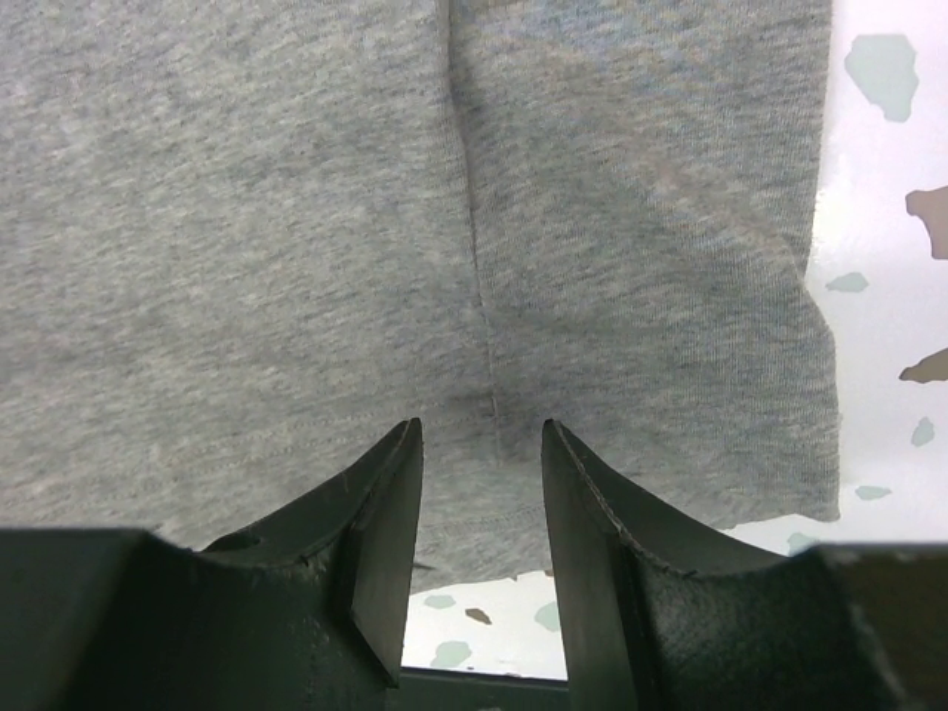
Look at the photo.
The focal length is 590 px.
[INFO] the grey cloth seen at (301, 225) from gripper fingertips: 7.3 centimeters
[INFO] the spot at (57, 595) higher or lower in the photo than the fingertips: lower
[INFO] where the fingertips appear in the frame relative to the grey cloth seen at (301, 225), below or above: below
